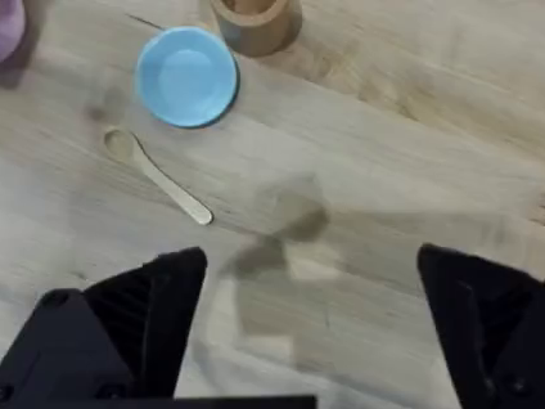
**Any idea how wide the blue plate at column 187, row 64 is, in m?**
Close to 0.080 meters.

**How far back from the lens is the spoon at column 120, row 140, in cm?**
That's 38.2 centimeters.

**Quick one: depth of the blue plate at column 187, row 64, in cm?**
Close to 38.1 centimeters.

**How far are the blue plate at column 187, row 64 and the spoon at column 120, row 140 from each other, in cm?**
8.2 centimeters or so.

